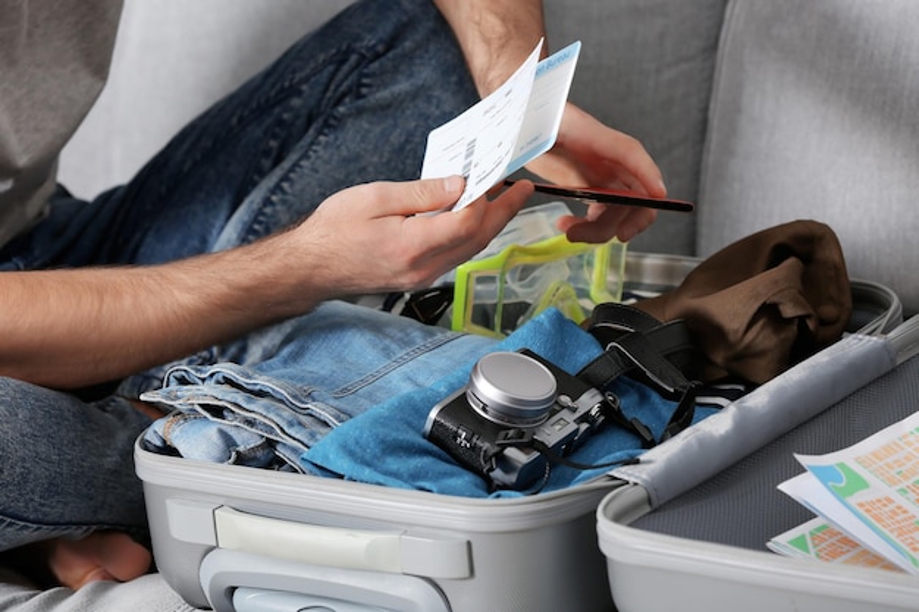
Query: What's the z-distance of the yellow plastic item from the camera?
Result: 1.47 m
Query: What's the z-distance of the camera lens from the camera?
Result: 1.17 m
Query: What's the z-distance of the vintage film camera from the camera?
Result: 1.16 m
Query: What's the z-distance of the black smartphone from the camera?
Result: 1.29 m
